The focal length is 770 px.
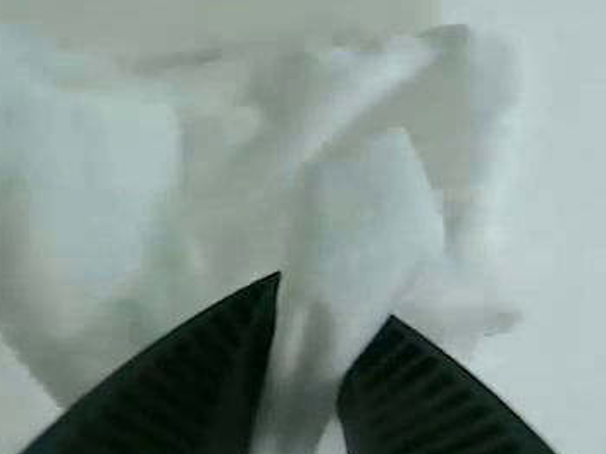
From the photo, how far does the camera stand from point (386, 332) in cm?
12.3

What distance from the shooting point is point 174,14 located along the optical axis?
0.158 metres

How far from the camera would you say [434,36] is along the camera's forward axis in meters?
0.165

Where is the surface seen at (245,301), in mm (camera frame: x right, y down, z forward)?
(-9, 12, 127)

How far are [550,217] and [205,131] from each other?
0.080 m

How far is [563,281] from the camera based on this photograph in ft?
0.578

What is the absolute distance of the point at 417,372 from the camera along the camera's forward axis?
0.110m

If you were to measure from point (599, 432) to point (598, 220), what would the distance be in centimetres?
5.0

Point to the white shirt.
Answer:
(350, 153)

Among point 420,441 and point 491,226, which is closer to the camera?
point 420,441

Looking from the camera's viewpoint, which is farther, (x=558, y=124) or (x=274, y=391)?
(x=558, y=124)

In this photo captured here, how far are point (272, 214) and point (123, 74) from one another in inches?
1.62

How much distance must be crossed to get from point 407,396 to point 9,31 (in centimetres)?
10.6

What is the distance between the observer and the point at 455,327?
0.574 ft

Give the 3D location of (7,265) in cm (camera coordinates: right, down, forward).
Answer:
(-5.5, 0.7, 15.0)

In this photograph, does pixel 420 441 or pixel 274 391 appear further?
pixel 274 391

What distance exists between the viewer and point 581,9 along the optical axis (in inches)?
6.63

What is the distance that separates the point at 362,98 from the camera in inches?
6.07
